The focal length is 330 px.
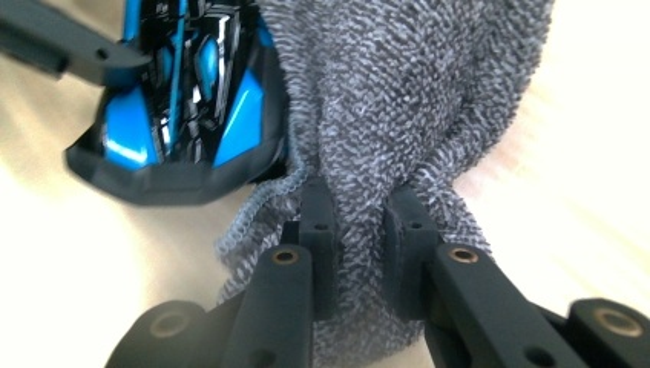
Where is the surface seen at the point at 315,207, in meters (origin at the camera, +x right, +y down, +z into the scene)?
(-0.002, 0.005, 0.074)

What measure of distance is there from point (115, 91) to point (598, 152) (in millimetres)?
174

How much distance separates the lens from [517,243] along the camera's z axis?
0.389 ft

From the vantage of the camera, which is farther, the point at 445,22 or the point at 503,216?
the point at 503,216

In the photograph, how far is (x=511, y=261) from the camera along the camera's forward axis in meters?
0.117

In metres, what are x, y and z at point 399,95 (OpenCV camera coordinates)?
(0.017, -0.020, 0.075)

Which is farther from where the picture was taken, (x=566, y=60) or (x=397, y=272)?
(x=566, y=60)

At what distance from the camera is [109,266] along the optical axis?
12.7cm

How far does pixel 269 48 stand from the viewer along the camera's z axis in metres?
0.112

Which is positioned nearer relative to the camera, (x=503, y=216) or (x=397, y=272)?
(x=397, y=272)

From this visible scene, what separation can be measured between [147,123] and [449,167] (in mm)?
94

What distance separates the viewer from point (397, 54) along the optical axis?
0.239 ft

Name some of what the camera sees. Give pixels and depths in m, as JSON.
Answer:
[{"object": "car", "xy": [184, 85], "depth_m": 0.108}, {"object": "cloth", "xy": [414, 98], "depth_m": 0.076}]

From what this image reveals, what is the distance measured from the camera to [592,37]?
0.440 feet

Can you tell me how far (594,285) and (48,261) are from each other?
0.660 feet

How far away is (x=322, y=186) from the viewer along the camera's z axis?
0.269ft

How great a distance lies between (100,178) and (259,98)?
53 millimetres

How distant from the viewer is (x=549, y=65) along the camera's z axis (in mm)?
133
